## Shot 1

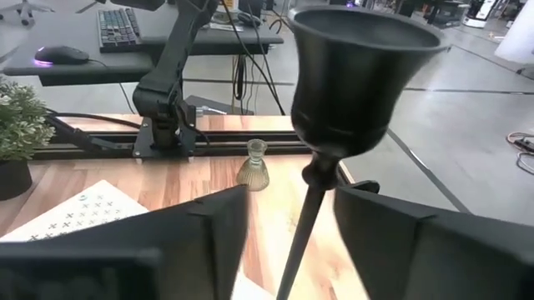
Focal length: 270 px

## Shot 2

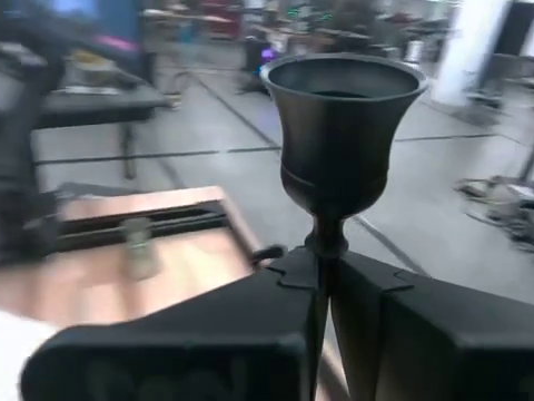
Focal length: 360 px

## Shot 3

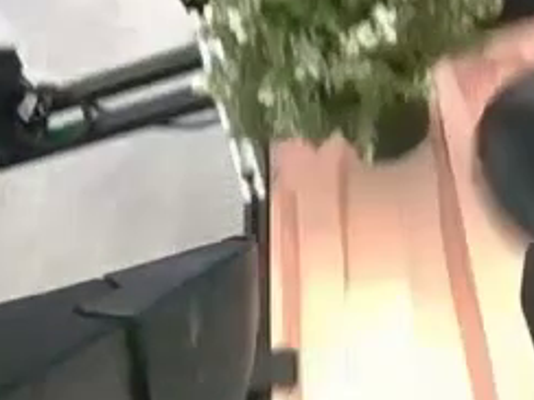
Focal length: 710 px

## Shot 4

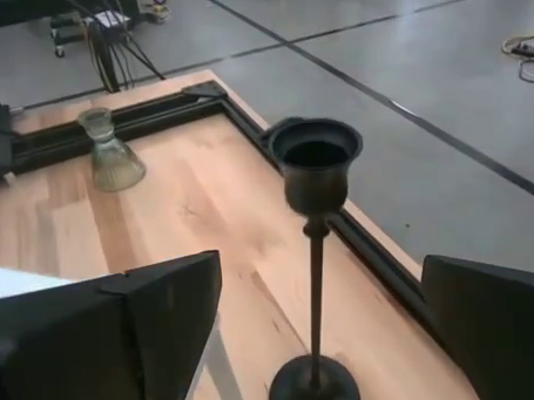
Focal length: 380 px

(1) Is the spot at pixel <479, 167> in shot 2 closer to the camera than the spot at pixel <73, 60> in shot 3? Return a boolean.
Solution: false
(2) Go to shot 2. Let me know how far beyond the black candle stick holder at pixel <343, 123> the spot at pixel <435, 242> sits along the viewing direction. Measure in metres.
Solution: about 2.43 metres
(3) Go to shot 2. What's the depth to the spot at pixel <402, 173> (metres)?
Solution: about 3.48 metres
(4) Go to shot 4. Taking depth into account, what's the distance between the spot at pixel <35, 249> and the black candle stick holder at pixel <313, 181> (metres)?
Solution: about 0.42 metres
